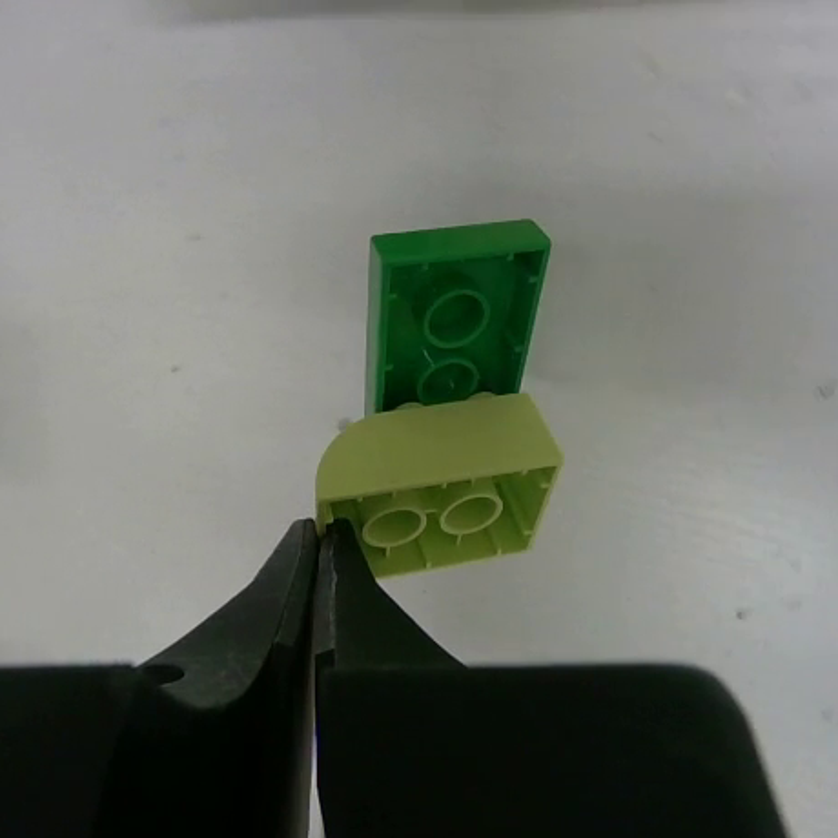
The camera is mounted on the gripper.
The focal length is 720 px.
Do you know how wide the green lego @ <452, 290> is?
3cm
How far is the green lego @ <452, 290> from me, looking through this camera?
13cm
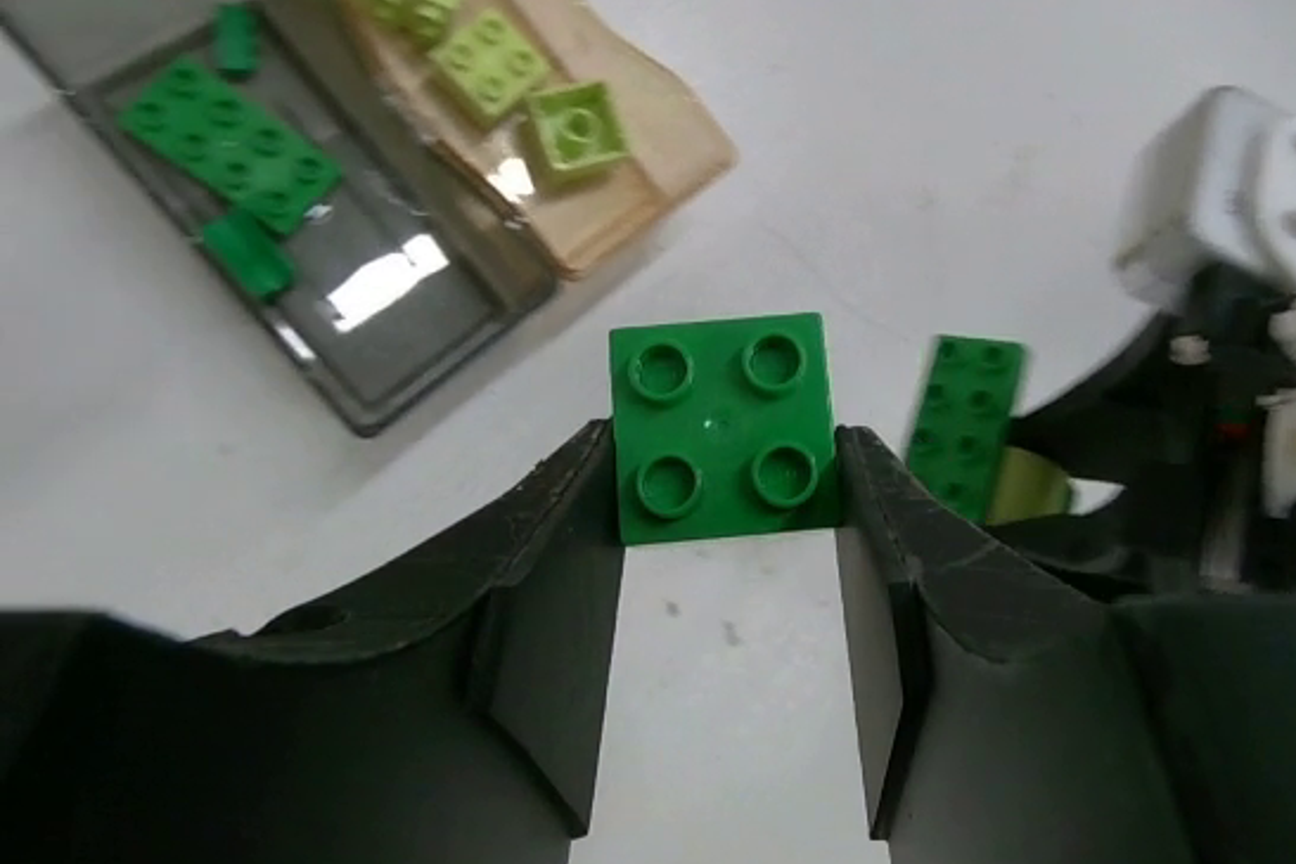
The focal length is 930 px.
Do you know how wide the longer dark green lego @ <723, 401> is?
3cm
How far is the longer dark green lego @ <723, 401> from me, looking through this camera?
13cm
